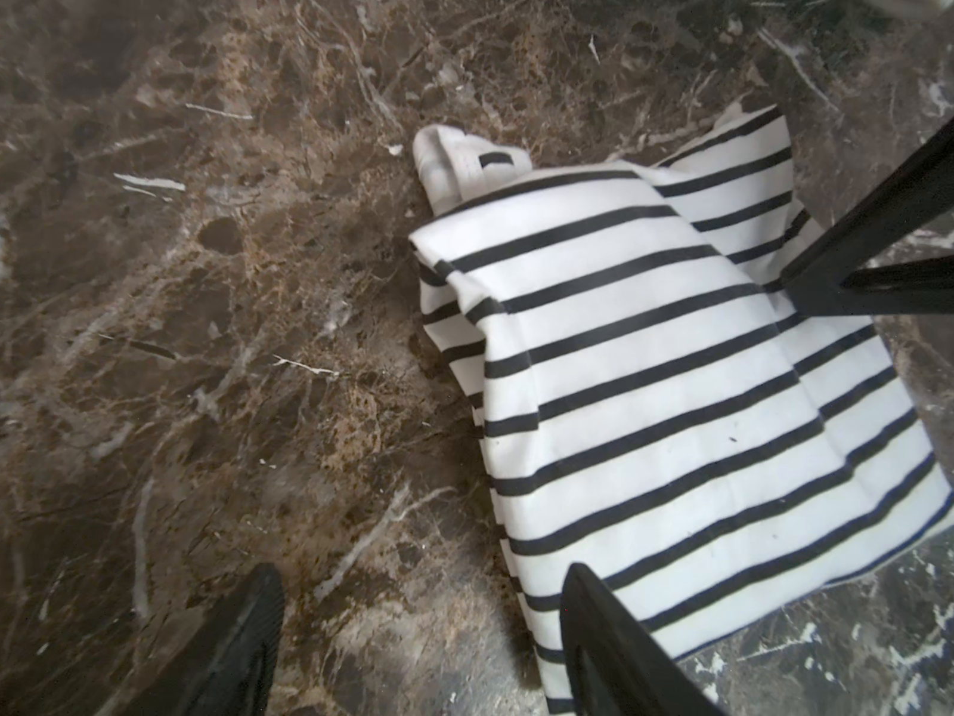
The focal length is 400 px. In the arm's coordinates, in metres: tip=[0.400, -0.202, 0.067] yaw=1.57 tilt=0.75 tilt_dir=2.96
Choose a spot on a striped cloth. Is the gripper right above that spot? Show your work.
Striped cloth: pixel (706, 446)
Going straight down, the gripper lands at: (391, 550)
Offset right in the picture: about 0.109 m
Offset up in the picture: about 0.033 m
Picture right, in the arm's axes = (cos(yaw), sin(yaw)) = (cos(1.57), sin(1.57)) = (0.001, 1.000)
Picture up, in the arm's axes = (-sin(yaw), cos(yaw)) = (-1.000, 0.001)
Move = offset right * picture right + offset up * picture up = 0.109 * (0.001, 1.000) + 0.033 * (-1.000, 0.001) = (-0.033, 0.109) m
Goal = tip + move = (0.400, -0.202) + (-0.033, 0.109) = (0.367, -0.093) m
Length of the move = sqrt((-0.033)^2 + 0.109^2) = 0.114 m
Lined up (within 0.02 m)? 0.114 >= 0.02, so no
